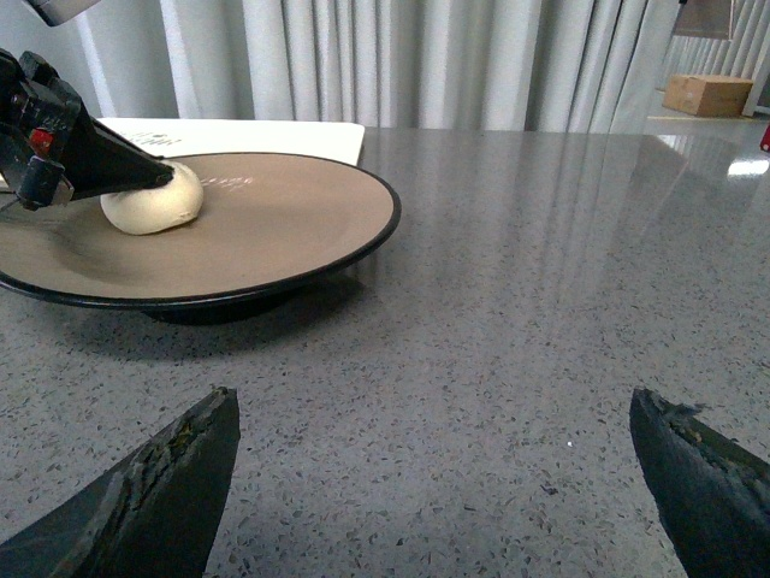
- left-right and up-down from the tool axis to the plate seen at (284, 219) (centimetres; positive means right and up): -8, -5
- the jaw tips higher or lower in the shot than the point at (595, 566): higher
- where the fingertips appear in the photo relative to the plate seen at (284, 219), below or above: below
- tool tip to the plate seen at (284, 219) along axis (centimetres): 23
